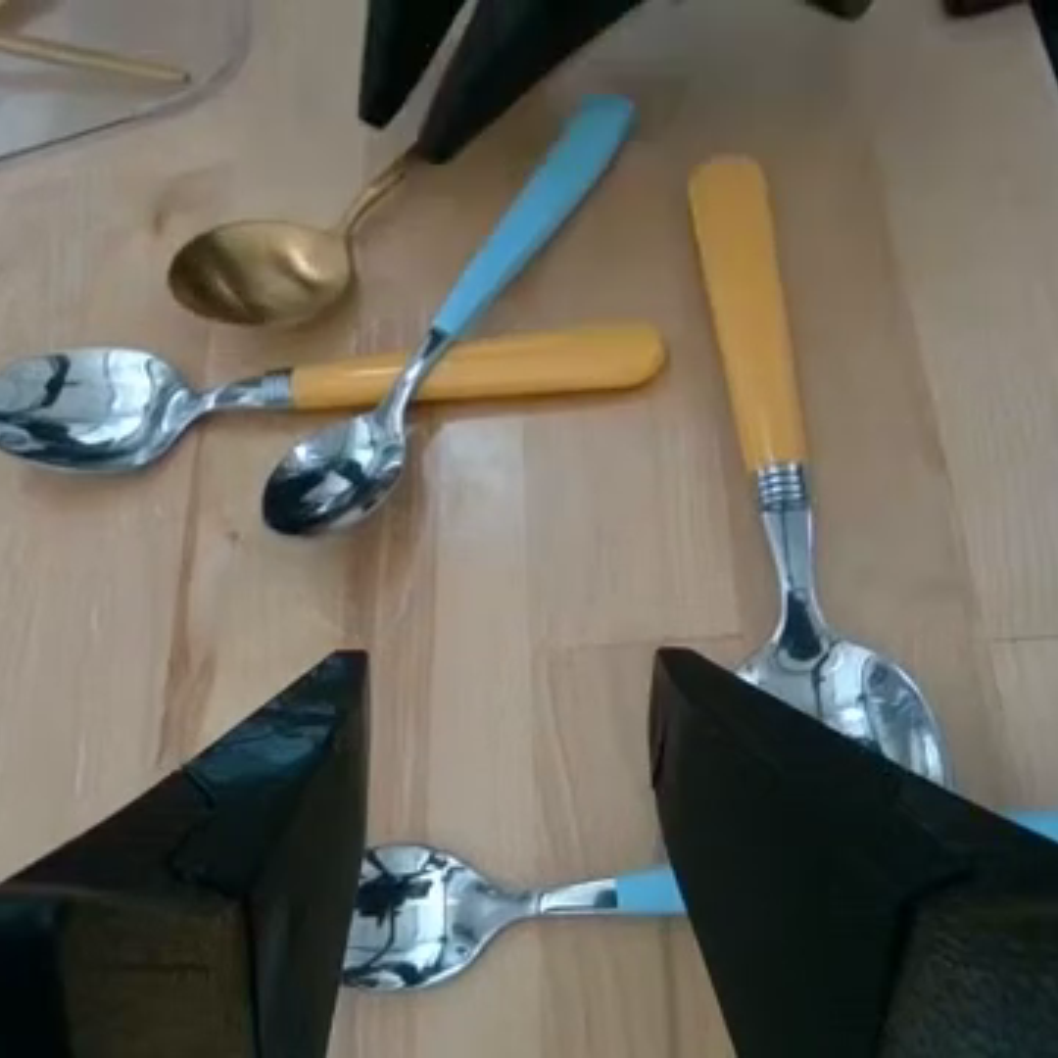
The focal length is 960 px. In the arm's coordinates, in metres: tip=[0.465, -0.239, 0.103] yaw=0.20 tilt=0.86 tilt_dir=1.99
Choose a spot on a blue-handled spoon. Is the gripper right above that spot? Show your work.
Blue-handled spoon: pixel (439, 880)
Spot straight below the gripper: (585, 849)
Gap right in the picture ≈ -0.031 m
Gap up in the picture ≈ -0.005 m
Picture right, in the arm's axes = (cos(yaw), sin(yaw)) = (cos(0.20), sin(0.20)) = (0.980, 0.199)
Picture up, in the arm's axes = (-sin(yaw), cos(yaw)) = (-0.199, 0.980)
Move = gap right × picture right + gap up × picture up = -0.031 × (0.980, 0.199) + (-0.005) × (-0.199, 0.980) = (-0.029, -0.011) m
Goal = tip + move = (0.465, -0.239) + (-0.029, -0.011) = (0.436, -0.250) m
Distance to move = √((-0.029)² + (-0.011)²) = 0.031 m
Lined up (within 0.02 m)? 0.031 ≥ 0.02, so no
